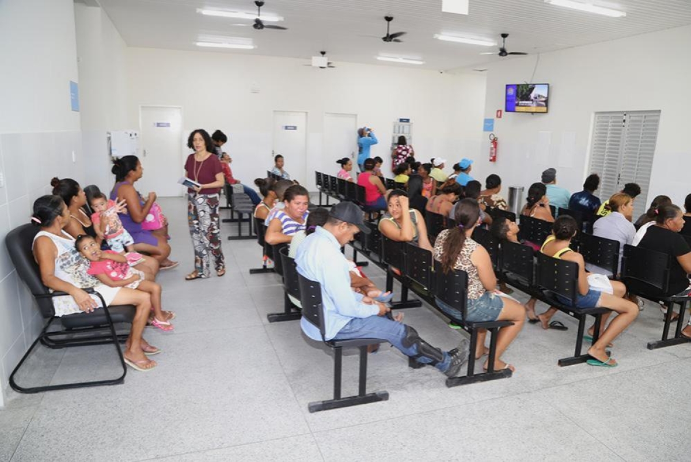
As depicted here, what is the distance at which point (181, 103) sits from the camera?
11.2 m

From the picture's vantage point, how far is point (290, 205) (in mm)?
4062

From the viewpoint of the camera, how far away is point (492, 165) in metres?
11.4

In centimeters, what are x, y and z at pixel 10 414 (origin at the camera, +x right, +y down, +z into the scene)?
(-187, 102, 268)

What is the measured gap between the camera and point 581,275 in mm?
3270

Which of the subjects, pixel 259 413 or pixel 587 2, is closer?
pixel 259 413

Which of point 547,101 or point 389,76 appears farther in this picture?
point 389,76

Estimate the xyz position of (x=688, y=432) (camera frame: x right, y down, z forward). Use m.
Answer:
(1.93, 1.14, 2.71)

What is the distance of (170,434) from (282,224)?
1995mm

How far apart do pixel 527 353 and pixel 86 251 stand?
10.5 feet

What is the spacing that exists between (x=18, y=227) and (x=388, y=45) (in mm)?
8206

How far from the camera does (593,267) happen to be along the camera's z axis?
13.9 feet

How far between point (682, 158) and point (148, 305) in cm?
775

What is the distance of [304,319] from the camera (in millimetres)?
2979

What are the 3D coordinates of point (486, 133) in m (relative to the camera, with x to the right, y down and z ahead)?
(3.38, -2.32, 11.48)

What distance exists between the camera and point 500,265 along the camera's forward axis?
14.0 feet

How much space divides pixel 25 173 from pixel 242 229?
4740 mm

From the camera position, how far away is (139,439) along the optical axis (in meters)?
2.50

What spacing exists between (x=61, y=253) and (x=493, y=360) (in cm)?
288

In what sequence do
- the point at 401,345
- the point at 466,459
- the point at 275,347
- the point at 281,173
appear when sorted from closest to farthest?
the point at 466,459, the point at 401,345, the point at 275,347, the point at 281,173

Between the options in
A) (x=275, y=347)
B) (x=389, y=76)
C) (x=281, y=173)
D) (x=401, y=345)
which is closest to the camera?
(x=401, y=345)

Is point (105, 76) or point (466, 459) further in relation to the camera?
point (105, 76)

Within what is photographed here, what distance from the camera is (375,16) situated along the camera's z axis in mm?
7320
